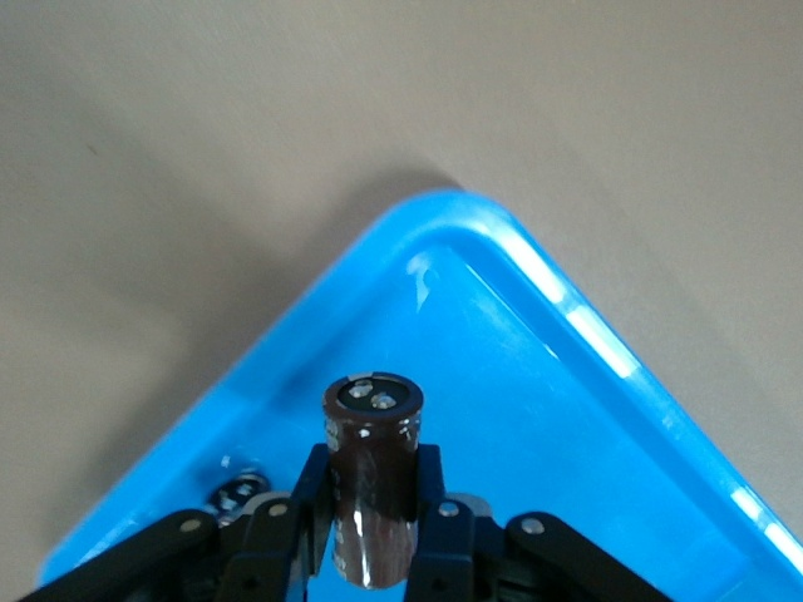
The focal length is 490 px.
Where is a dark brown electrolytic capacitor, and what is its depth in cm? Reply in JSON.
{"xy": [372, 410], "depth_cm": 13.8}
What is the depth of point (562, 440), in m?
0.24
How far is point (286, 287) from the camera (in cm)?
20.8
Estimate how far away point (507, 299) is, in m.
0.21
